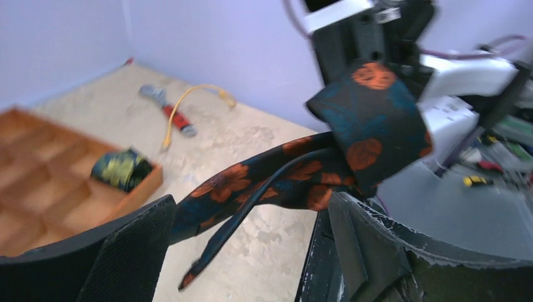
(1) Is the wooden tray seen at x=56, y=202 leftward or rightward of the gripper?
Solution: left
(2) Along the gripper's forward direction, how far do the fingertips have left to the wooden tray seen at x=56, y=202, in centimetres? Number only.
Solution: 14.6
